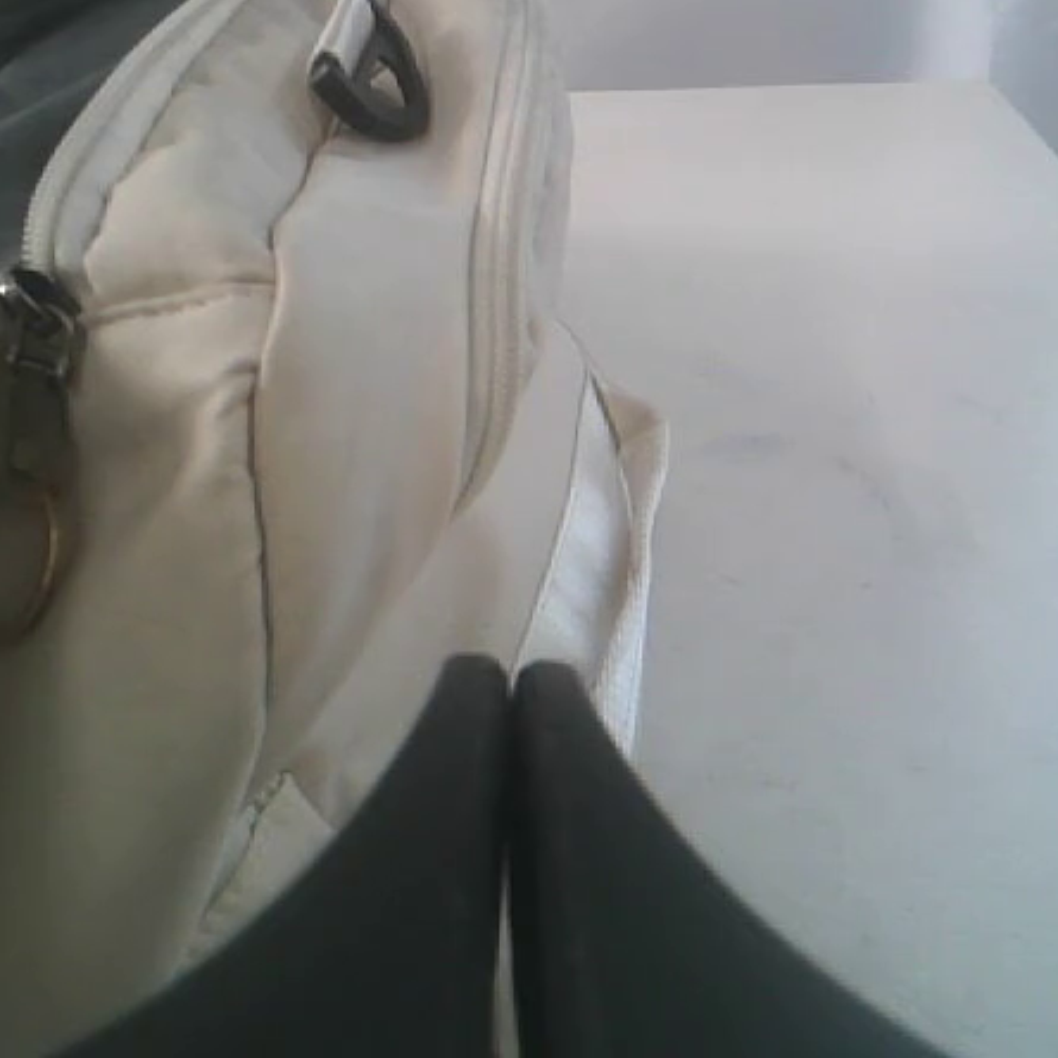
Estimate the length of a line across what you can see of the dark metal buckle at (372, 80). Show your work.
Real span ≈ 3.1 cm
Edges: (326, 23), (418, 136)
Span in pixels = √((418 - 326)² + (136 - 23)²) = 146 px
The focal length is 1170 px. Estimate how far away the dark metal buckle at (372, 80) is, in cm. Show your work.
Distance from the camera = focal length × real span / span in pixels = 1170 × 3.1 / 146 = 24.8 cm
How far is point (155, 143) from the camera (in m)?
0.216
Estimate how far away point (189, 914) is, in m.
0.183
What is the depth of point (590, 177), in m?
0.614
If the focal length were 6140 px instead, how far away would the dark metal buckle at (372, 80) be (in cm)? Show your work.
Distance from the camera = focal length × real span / span in pixels = 6140 × 3.1 / 146 = 130.4 cm
